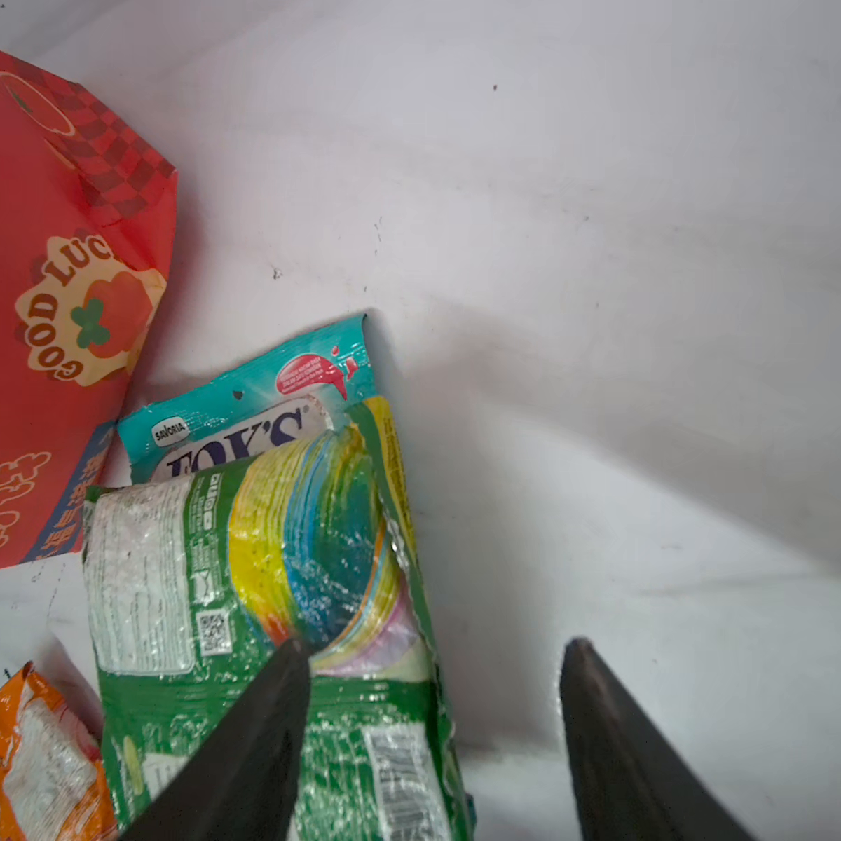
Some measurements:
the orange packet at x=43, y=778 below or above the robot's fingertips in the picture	below
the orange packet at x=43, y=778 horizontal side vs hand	left
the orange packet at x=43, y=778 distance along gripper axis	0.08 m
